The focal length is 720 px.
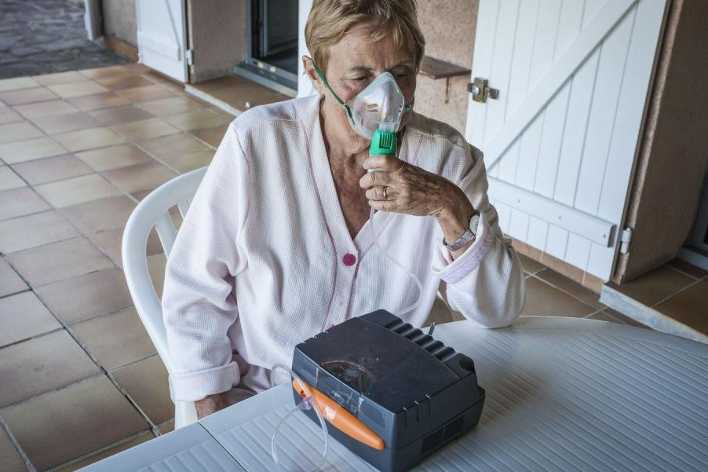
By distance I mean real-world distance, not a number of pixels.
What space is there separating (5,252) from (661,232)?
2744 mm

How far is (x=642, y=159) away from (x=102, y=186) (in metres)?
2.61

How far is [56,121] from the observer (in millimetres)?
4590

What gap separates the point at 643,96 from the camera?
2512 millimetres

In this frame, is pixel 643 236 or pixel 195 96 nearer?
pixel 643 236

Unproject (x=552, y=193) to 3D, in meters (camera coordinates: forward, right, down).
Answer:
(2.95, 0.81, -0.17)

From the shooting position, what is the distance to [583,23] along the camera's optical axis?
2642mm

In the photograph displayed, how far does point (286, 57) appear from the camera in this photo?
18.1 ft

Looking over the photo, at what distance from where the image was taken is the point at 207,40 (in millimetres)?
5269

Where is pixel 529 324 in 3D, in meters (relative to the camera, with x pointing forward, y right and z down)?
(1.35, 0.33, 0.17)

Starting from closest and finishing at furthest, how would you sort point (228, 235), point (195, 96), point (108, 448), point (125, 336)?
point (228, 235), point (108, 448), point (125, 336), point (195, 96)

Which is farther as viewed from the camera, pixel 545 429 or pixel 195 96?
pixel 195 96

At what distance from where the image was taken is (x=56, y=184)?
3763 mm

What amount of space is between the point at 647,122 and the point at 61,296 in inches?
90.5

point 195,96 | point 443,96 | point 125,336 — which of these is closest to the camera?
point 125,336

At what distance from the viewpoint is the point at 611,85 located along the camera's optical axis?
8.55 feet

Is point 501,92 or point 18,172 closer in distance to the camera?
point 501,92

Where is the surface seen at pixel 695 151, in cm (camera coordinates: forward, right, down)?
(282, 133, -33)

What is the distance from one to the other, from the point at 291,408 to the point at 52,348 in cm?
175

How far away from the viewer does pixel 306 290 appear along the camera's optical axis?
1.37 meters

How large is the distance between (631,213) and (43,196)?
2.75 m

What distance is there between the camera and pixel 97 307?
9.11ft

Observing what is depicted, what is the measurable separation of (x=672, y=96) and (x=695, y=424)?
1770 millimetres
